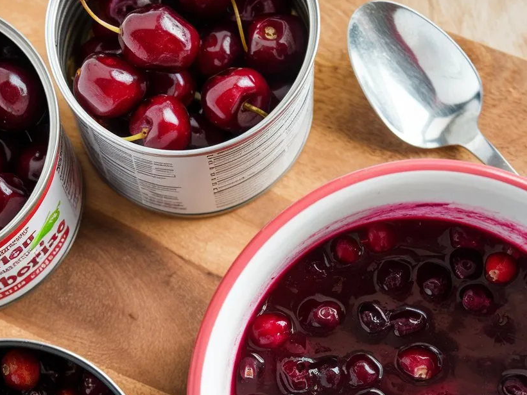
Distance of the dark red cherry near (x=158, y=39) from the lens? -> 34.6 centimetres
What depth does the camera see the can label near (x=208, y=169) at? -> 34.9 centimetres
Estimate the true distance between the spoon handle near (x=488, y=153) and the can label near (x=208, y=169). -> 9.9 centimetres
